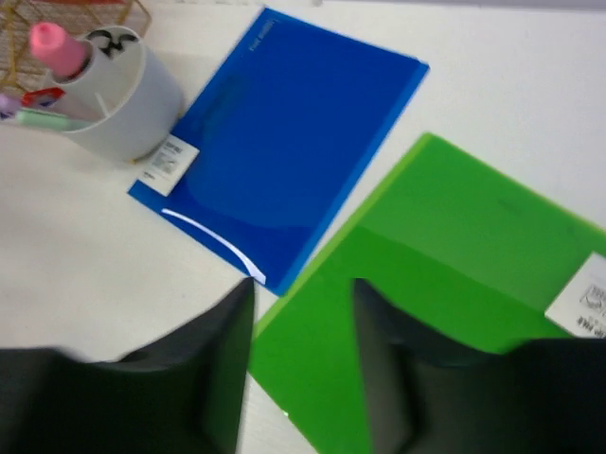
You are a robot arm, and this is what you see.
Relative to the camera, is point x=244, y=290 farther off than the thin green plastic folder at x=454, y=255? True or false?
False.
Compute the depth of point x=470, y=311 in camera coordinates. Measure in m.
0.337
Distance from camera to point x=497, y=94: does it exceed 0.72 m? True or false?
False.
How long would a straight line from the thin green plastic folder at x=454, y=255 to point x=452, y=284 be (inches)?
1.1
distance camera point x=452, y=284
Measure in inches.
13.7
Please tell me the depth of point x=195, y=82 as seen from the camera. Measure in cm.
51.3
